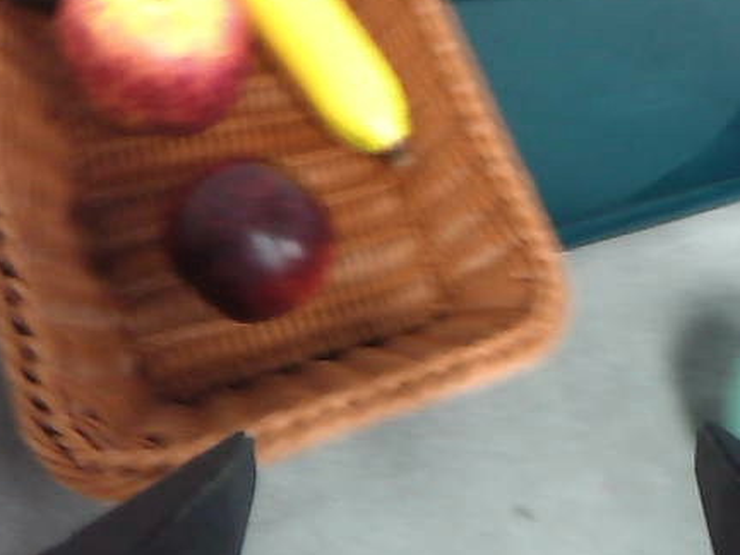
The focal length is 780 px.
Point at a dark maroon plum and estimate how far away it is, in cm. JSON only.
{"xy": [250, 237], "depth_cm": 27.3}
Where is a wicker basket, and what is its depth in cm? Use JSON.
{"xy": [132, 377], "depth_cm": 29.6}
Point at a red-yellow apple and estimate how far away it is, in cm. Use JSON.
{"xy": [151, 26], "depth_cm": 27.9}
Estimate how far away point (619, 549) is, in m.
0.345
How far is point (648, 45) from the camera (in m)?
0.460
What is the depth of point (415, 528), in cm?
32.0
